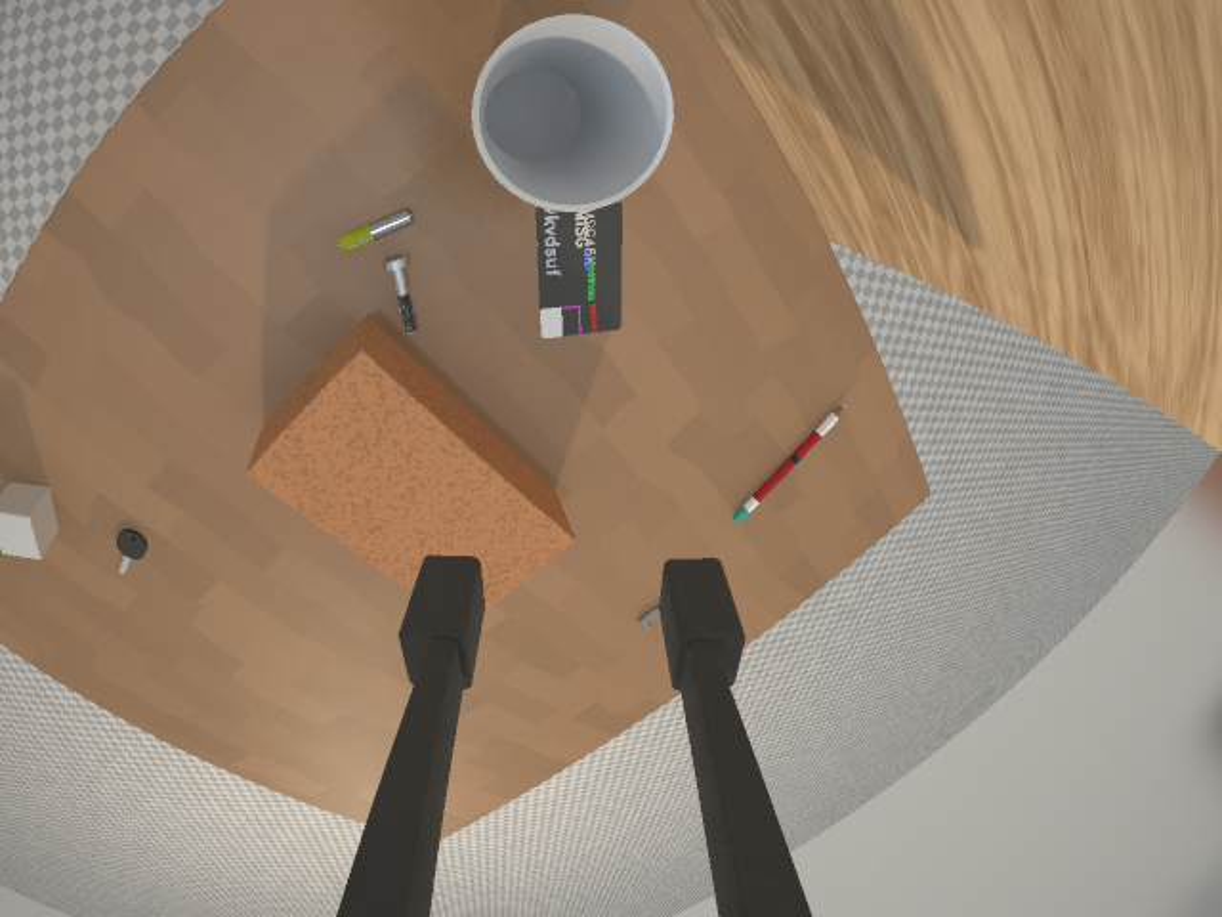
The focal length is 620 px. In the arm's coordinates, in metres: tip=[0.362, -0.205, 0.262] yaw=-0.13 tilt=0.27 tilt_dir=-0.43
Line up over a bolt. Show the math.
Bolt: at (401, 289)
Going straight down, the gripper lands at: (450, 240)
Error right in the picture ≈ -0.030 m
Error up in the picture ≈ -0.024 m
Picture right, in the arm's axes = (cos(yaw), sin(yaw)) = (cos(-0.13), sin(-0.13)) = (0.992, -0.130)
Picture up, in the arm's axes = (-sin(yaw), cos(yaw)) = (0.130, 0.992)
Move = error right * picture right + error up * picture up = -0.030 * (0.992, -0.130) + (-0.024) * (0.130, 0.992) = (-0.033, -0.020) m
Goal = tip + move = (0.362, -0.205) + (-0.033, -0.020) = (0.329, -0.225) m
Length of the move = sqrt((-0.033)^2 + (-0.020)^2) = 0.039 m
Lined up before moving (within 0.02 m)? 0.039 >= 0.02, so no
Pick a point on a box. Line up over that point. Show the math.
Box: at (405, 469)
Going straight down, the gripper lands at: (450, 240)
Error right in the picture ≈ -0.037 m
Error up in the picture ≈ -0.116 m
Picture right, in the arm's axes = (cos(yaw), sin(yaw)) = (cos(-0.13), sin(-0.13)) = (0.992, -0.130)
Picture up, in the arm's axes = (-sin(yaw), cos(yaw)) = (0.130, 0.992)
Move = error right * picture right + error up * picture up = -0.037 * (0.992, -0.130) + (-0.116) * (0.130, 0.992) = (-0.052, -0.110) m
Goal = tip + move = (0.362, -0.205) + (-0.052, -0.110) = (0.310, -0.315) m
Length of the move = sqrt((-0.052)^2 + (-0.110)^2) = 0.122 m
Lined up before moving (within 0.02 m)? 0.122 >= 0.02, so no
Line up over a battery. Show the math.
Battery: at (375, 230)
Going straight down, the gripper lands at: (450, 240)
Error right in the picture ≈ -0.043 m
Error up in the picture ≈ 0.013 m
Picture right, in the arm's axes = (cos(yaw), sin(yaw)) = (cos(-0.13), sin(-0.13)) = (0.992, -0.130)
Picture up, in the arm's axes = (-sin(yaw), cos(yaw)) = (0.130, 0.992)
Move = error right * picture right + error up * picture up = -0.043 * (0.992, -0.130) + 0.013 * (0.130, 0.992) = (-0.041, 0.018) m
Goal = tip + move = (0.362, -0.205) + (-0.041, 0.018) = (0.321, -0.187) m
Length of the move = sqrt((-0.041)^2 + 0.018^2) = 0.045 m
Lined up before moving (within 0.02 m)? 0.045 >= 0.02, so no
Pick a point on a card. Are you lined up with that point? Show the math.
Card: at (579, 270)
Going straight down, the gripper lands at: (450, 240)
Error right in the picture ≈ 0.080 m
Error up in the picture ≈ -0.023 m
Picture right, in the arm's axes = (cos(yaw), sin(yaw)) = (cos(-0.13), sin(-0.13)) = (0.992, -0.130)
Picture up, in the arm's axes = (-sin(yaw), cos(yaw)) = (0.130, 0.992)
Move = error right * picture right + error up * picture up = 0.080 * (0.992, -0.130) + (-0.023) * (0.130, 0.992) = (0.076, -0.033) m
Goal = tip + move = (0.362, -0.205) + (0.076, -0.033) = (0.438, -0.238) m
Length of the move = sqrt(0.076^2 + (-0.033)^2) = 0.083 m
Lined up (within 0.02 m)? 0.083 >= 0.02, so no
